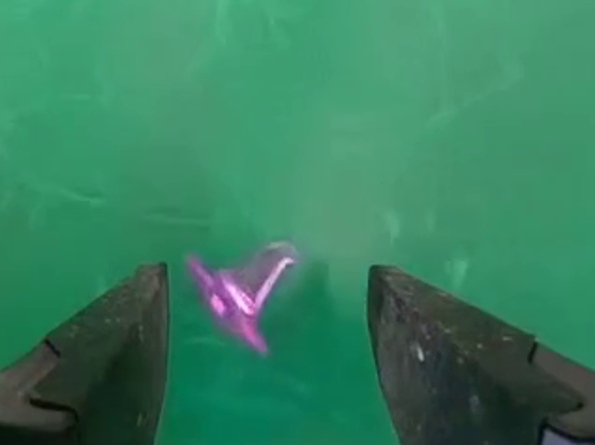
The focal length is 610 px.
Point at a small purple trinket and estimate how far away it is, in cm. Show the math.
Position in the image: (233, 288)
Endpoints: (190, 271), (269, 296)
Size in the image = √((269 − 190)² + (296 − 271)²) = 83 px
Real size ≈ 1.8 cm
Distance = focal length × real size ÷ size in the image = 610 × 1.8 ÷ 83 = 13.2 cm
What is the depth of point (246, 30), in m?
0.138
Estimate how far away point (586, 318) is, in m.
0.132
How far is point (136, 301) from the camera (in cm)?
8.8
